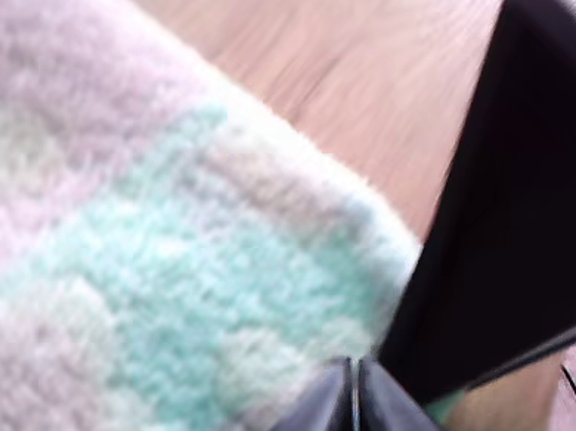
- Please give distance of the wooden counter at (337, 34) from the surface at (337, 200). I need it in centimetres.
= 6.2
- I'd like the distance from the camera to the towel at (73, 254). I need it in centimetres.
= 13.6
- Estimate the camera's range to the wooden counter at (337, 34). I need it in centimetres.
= 19.4
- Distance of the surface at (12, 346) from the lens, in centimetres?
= 12.2
